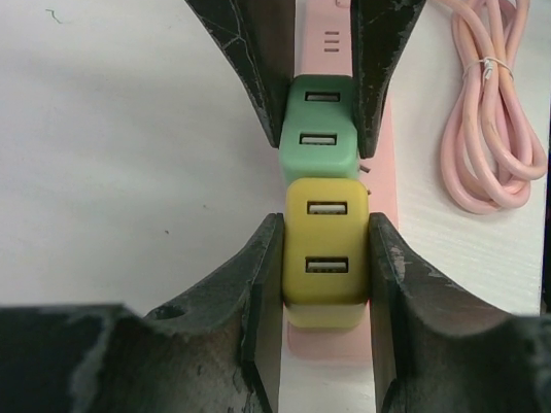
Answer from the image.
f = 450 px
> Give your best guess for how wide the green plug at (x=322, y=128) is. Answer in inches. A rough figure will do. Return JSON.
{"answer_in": 1}
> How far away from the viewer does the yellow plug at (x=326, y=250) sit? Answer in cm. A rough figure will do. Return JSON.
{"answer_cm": 13}
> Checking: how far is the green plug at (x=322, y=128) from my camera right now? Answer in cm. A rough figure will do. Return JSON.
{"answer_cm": 15}
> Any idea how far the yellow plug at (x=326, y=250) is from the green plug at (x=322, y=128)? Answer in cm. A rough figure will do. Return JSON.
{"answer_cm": 4}
